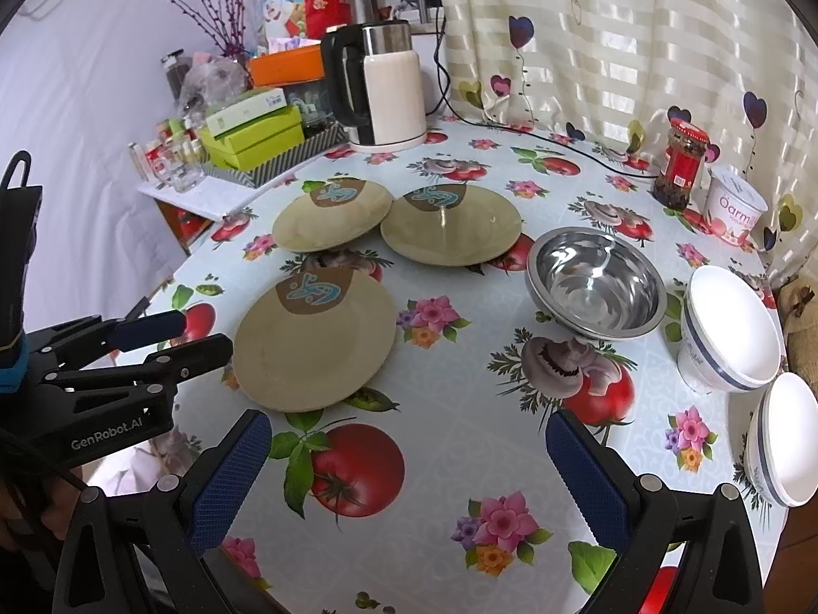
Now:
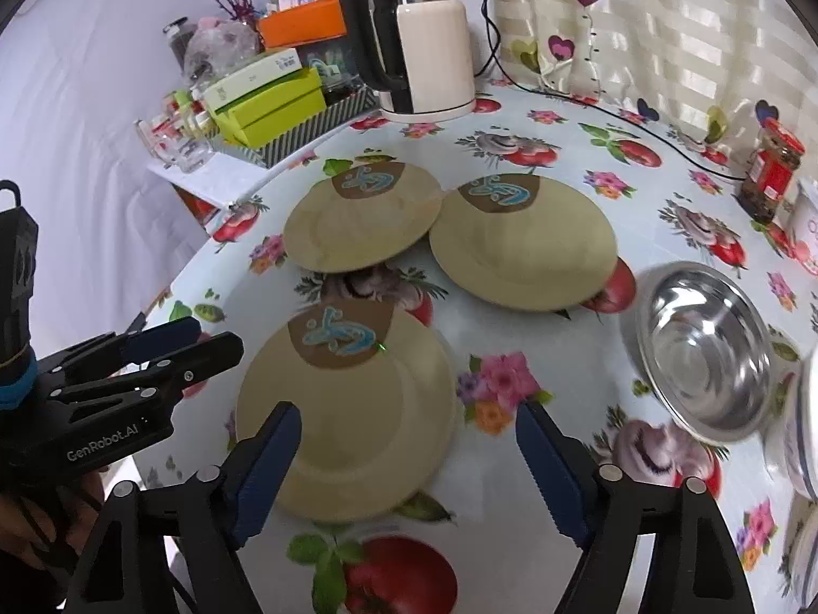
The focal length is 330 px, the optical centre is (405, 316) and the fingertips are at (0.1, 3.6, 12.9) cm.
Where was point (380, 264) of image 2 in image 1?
[344, 247]
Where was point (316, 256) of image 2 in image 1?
[298, 243]
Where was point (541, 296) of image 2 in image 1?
[460, 258]
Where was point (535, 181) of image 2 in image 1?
[463, 189]
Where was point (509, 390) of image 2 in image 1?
[436, 319]
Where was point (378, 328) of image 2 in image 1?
[342, 286]
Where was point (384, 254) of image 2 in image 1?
[347, 239]
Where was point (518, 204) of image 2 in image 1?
[448, 204]
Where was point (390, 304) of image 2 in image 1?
[351, 271]
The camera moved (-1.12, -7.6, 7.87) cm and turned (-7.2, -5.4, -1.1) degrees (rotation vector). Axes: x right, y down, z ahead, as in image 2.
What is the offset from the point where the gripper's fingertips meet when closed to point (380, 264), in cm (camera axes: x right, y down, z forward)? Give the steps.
Same point in image 1: (344, 247)
Lens distortion: small
With the camera's turn undone = (344, 247) rotated by (7.2, 5.4, 1.1) degrees = (376, 203)
Shift in y = 203 - 264 = -61 px
Pixels from centre = 203 - 316 = -113 px
Depth = (focal length * move down - pixels from centre * move ahead) / shift = (330 * (-7.6) - (-113) * 7.87) / (-61) = (-2508 - (-889.31)) / (-61) = -1618.69 / (-61) = 26.5 cm
Right of the camera = (x - centre x) * depth / focal length = (380 - 405) * 26.5 / 330 = -2.0 cm
Down from the camera = (y - centre y) * depth / focal length = (264 - 316) * 26.5 / 330 = -4.2 cm
From the fingertips = (right, down, depth) - fingertips = (-2.0, -4.2, 26.5) - (0.1, 3.6, 12.9) = (-2.1, -7.8, 13.6) cm
Would closing now pinch that exact spot? no
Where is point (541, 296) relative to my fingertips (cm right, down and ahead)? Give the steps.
Same point in image 1: (460, 258)
Lens distortion: small
With the camera's turn undone = (460, 258) rotated by (7.2, 5.4, 1.1) degrees = (496, 214)
Shift in y = 214 - 296 = -82 px
Pixels from centre = 214 - 316 = -102 px
Depth = (focal length * move down - pixels from centre * move ahead) / shift = (330 * (-7.6) - (-102) * 7.87) / (-82) = (-2508 - (-802.74)) / (-82) = -1705.26 / (-82) = 20.8 cm
Right of the camera: about 9.1 cm
Down from the camera: about -1.4 cm
From the fingertips = (right, down, depth) - fingertips = (9.1, -1.4, 20.8) - (0.1, 3.6, 12.9) = (9.0, -5.0, 7.9) cm
Would closing now pinch that exact spot? no
